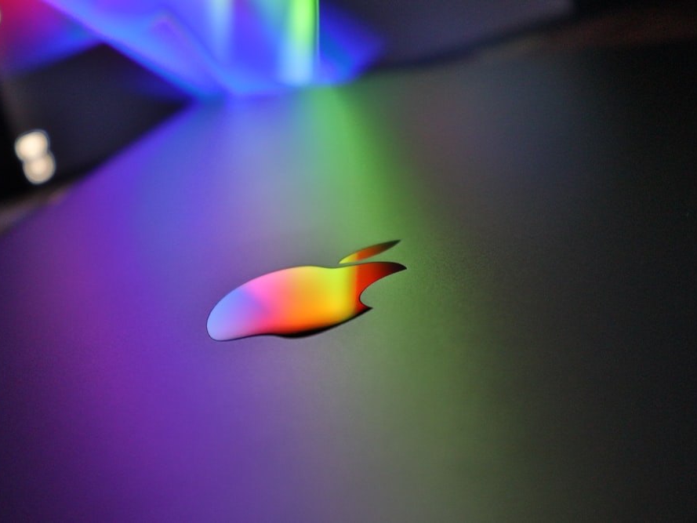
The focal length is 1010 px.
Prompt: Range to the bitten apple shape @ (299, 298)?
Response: From where the picture was taken, the bitten apple shape @ (299, 298) is about 0.201 meters away.

